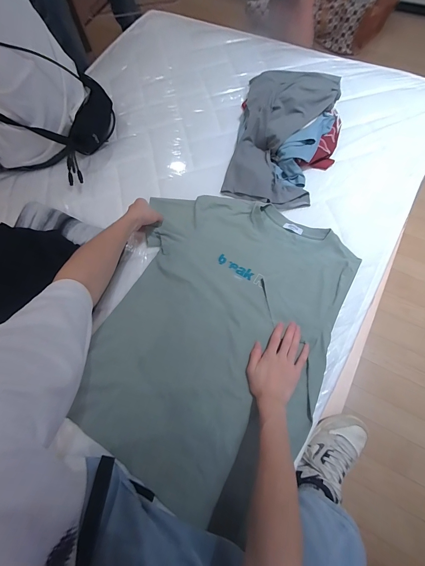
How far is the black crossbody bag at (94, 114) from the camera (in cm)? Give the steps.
Opposite edges: (97, 82), (84, 155)
Physical span ≈ 21.1 cm
Span in pixels = sqrt((97 - 84)^2 + (155 - 82)^2) = 74 px
Focal length ≈ 280 px
Depth = focal length * physical span / span in pixels = 280 * 21.1 / 74 = 79.8 cm
